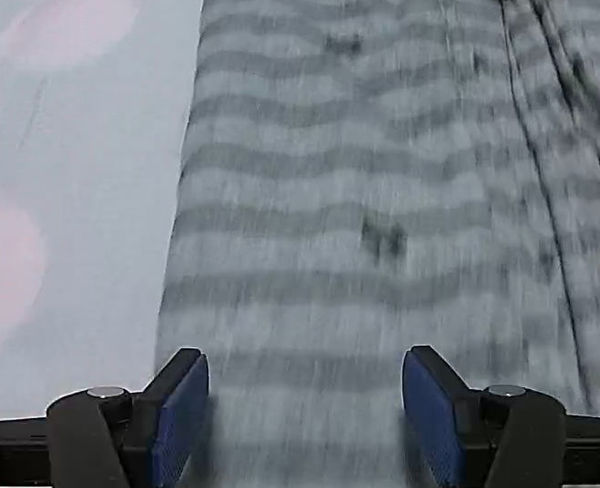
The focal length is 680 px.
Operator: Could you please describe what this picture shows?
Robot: The picture shows an open two-fingered gripper above a grey striped piece of fabric with small dark marks, lying on a pale surface with pink spots.
Operator: Tell me the distance from the viewpoint to point (x=217, y=335).
Robot: around 19.5cm
Operator: Could you estimate how far the grey striped garment @ (x=353, y=105) is from the camera?
Robot: around 26.2cm
Operator: depth of point (x=459, y=399)
Robot: around 11.0cm
Operator: Please tell me the depth of point (x=112, y=155) as seen from the camera.
Robot: around 25.6cm
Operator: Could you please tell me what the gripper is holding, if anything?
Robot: The gripper does not appear to be holding anything, as there is nothing gripped between its open fingers.
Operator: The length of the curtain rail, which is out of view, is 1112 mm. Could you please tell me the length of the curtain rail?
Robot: It is 1112 mm.
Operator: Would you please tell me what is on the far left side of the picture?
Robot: It is a pale, whitish surface with soft pink spots on it.
